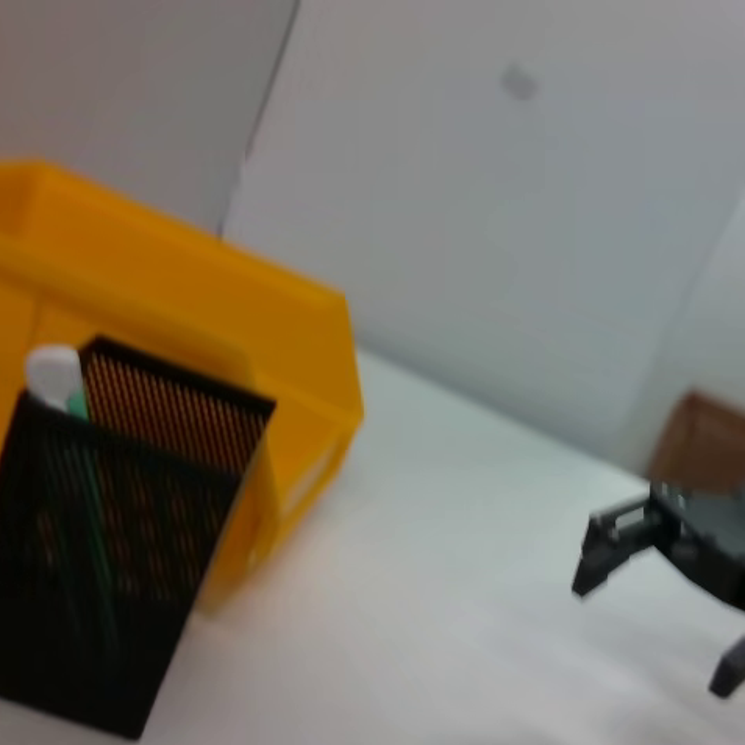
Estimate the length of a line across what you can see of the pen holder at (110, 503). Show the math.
Real size ~ 12.6 cm
Opposite edges: (31, 706), (162, 362)
Apparent size = sqrt((162 - 31)**2 + (706 - 362)**2) = 368 px
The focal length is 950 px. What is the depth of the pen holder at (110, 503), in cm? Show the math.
Distance from the camera = focal length * real size / apparent size = 950 * 12.6 / 368 = 32.5 cm
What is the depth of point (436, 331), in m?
0.848
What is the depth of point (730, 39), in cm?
75.2
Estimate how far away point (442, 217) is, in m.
0.826
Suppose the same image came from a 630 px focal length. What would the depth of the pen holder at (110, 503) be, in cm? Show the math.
Distance from the camera = focal length * real size / apparent size = 630 * 12.6 / 368 = 21.6 cm
